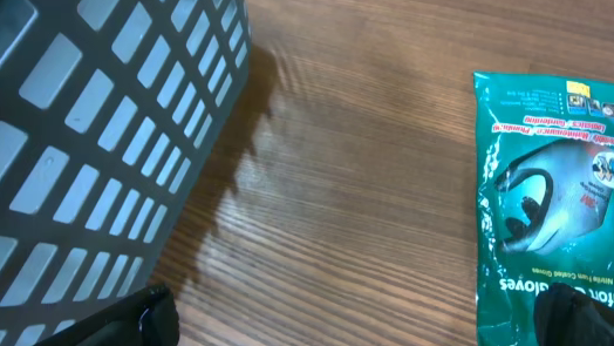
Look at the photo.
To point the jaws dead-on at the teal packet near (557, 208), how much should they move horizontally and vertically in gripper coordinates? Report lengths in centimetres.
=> right 15.4 and down 8.7
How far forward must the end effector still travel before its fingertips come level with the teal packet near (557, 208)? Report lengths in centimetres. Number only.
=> 18.4
